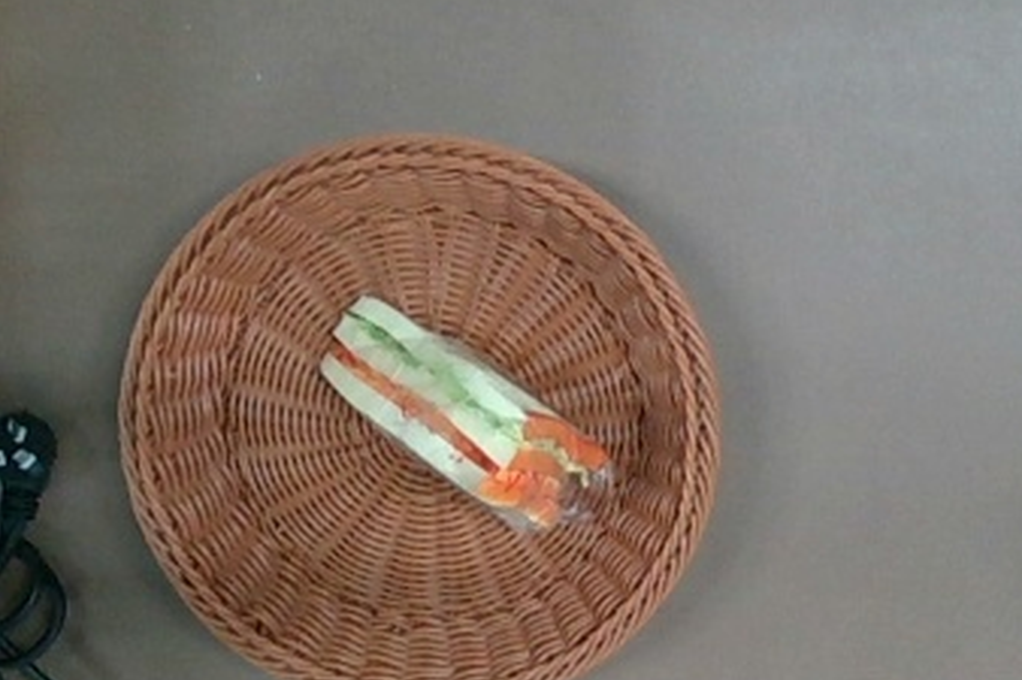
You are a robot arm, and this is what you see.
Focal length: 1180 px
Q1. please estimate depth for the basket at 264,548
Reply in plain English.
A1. Approximately 59.9 cm.

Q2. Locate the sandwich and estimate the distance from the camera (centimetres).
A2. 467,415, 55.7 cm

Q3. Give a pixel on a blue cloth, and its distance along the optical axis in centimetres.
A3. I can't find the blue cloth in this picture.

